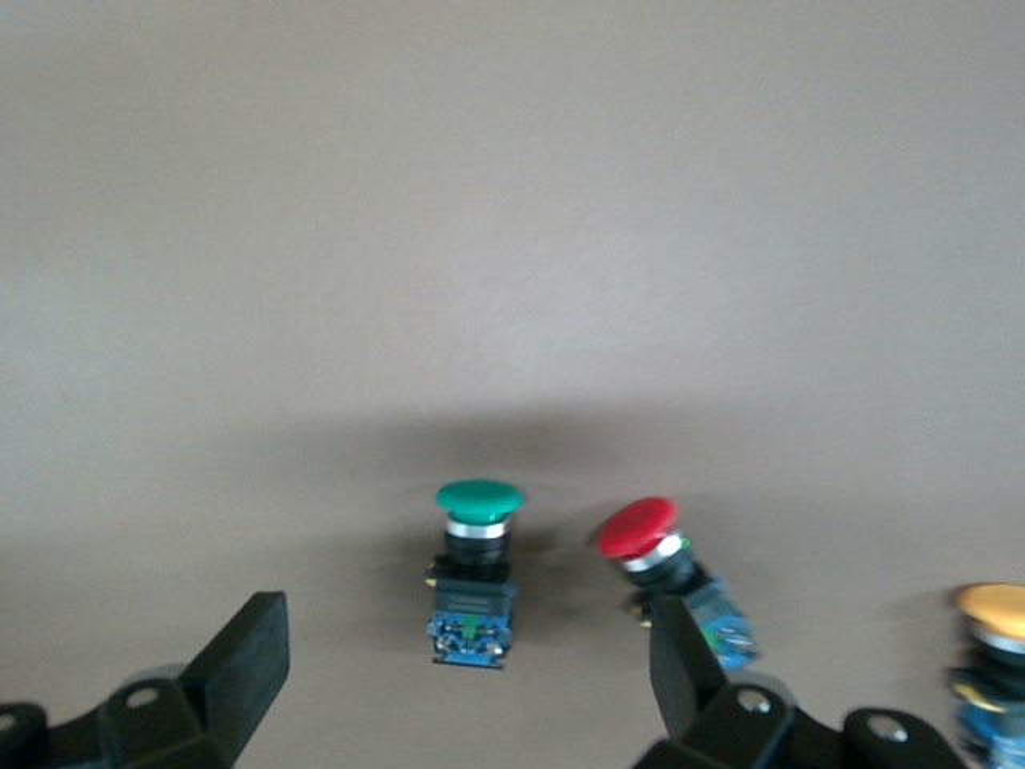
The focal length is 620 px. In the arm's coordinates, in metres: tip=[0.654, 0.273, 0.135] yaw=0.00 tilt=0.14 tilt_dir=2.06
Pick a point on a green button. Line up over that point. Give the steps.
Green button: at (478, 503)
Spot straight below the gripper: (506, 521)
Error right in the picture ≈ -0.011 m
Error up in the picture ≈ 0.010 m
Picture right, in the arm's axes = (cos(yaw), sin(yaw)) = (cos(0.00), sin(0.00)) = (1.000, 0.000)
Picture up, in the arm's axes = (-sin(yaw), cos(yaw)) = (0.000, 1.000)
Move = error right × picture right + error up × picture up = -0.011 × (1.000, 0.000) + 0.010 × (0.000, 1.000) = (-0.011, 0.010) m
Goal = tip + move = (0.654, 0.273) + (-0.011, 0.010) = (0.643, 0.283) m
Distance to move = √((-0.011)² + 0.010²) = 0.015 m
Lined up before moving (within 0.02 m)? 0.015 < 0.02, so yes
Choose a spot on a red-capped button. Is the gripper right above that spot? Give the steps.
Red-capped button: at (643, 524)
Spot straight below the gripper: (506, 521)
Error right in the picture ≈ 0.060 m
Error up in the picture ≈ 0.000 m
Picture right, in the arm's axes = (cos(yaw), sin(yaw)) = (cos(0.00), sin(0.00)) = (1.000, 0.000)
Picture up, in the arm's axes = (-sin(yaw), cos(yaw)) = (0.000, 1.000)
Move = error right × picture right + error up × picture up = 0.060 × (1.000, 0.000) + 0.000 × (0.000, 1.000) = (0.060, 0.000) m
Goal = tip + move = (0.654, 0.273) + (0.060, 0.000) = (0.714, 0.273) m
Distance to move = √(0.060² + 0.000²) = 0.060 m
Lined up (within 0.02 m)? 0.060 ≥ 0.02, so no
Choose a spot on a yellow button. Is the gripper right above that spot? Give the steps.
Yellow button: at (995, 607)
Spot straight below the gripper: (506, 521)
Error right in the picture ≈ 0.217 m
Error up in the picture ≈ -0.040 m
Picture right, in the arm's axes = (cos(yaw), sin(yaw)) = (cos(0.00), sin(0.00)) = (1.000, 0.000)
Picture up, in the arm's axes = (-sin(yaw), cos(yaw)) = (0.000, 1.000)
Move = error right × picture right + error up × picture up = 0.217 × (1.000, 0.000) + (-0.040) × (0.000, 1.000) = (0.217, -0.040) m
Goal = tip + move = (0.654, 0.273) + (0.217, -0.040) = (0.871, 0.233) m
Distance to move = √(0.217² + (-0.040)²) = 0.221 m
Lined up (within 0.02 m)? 0.221 ≥ 0.02, so no
